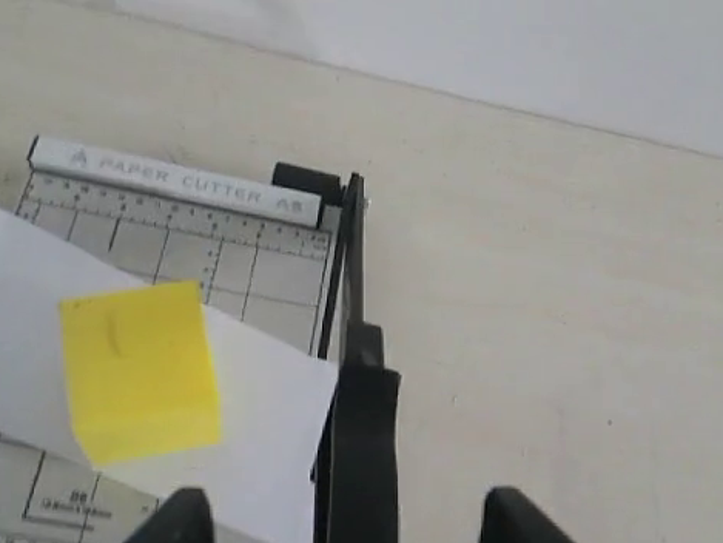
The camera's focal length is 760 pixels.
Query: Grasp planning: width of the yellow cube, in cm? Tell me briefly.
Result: Around 6.0 cm, I'd say.
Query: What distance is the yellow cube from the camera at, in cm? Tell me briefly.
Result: Looks like 32.3 cm.
